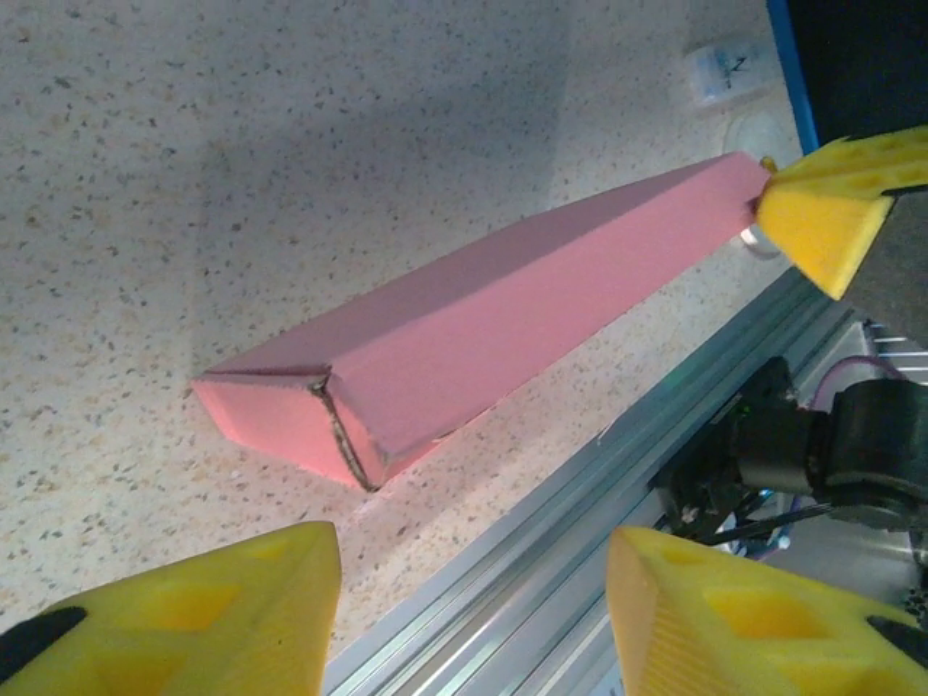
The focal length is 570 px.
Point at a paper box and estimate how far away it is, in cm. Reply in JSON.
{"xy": [353, 392], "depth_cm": 12.2}
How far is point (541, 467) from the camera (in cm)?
33.0
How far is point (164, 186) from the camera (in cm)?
21.8
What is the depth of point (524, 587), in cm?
32.0
